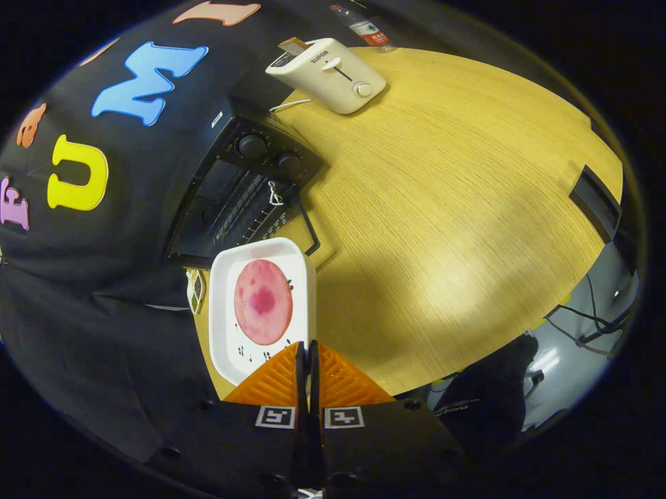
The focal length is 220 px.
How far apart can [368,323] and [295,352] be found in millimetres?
156

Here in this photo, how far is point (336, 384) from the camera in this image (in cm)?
9.0

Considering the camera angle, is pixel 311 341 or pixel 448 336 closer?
pixel 311 341

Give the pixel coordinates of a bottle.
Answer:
[364,28]

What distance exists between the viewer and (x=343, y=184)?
0.348 meters

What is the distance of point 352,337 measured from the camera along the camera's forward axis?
0.878ft

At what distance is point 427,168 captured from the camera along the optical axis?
0.257 meters

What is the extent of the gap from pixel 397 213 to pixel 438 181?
7.4cm

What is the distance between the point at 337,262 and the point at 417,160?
0.202 meters

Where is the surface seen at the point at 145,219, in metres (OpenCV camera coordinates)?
(-0.652, -0.127, 0.568)

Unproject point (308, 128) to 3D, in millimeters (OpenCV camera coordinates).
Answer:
(-52, -335, 460)

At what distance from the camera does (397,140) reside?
0.981 feet

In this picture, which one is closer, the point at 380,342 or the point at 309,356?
the point at 309,356

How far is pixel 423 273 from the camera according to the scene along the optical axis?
0.233 m

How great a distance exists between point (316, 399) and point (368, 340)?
0.190m

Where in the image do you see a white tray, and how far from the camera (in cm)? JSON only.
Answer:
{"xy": [225, 326], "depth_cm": 20.8}

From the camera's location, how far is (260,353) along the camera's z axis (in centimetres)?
17.4

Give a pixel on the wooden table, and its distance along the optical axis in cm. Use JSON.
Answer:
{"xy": [454, 208], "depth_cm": 22.5}

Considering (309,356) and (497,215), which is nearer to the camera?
(309,356)

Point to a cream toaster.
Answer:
(330, 72)

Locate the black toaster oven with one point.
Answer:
(242, 190)

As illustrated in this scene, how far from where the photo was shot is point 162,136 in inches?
16.72
